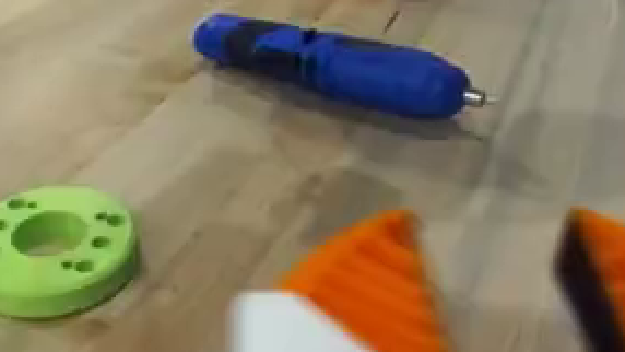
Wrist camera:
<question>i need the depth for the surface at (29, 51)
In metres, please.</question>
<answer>0.622 m</answer>
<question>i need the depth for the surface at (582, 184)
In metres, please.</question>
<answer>0.503 m</answer>
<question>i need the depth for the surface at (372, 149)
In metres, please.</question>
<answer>0.526 m</answer>
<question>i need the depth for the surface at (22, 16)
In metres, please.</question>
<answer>0.674 m</answer>
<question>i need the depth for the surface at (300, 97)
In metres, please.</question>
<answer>0.580 m</answer>
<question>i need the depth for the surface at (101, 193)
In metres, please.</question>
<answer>0.442 m</answer>
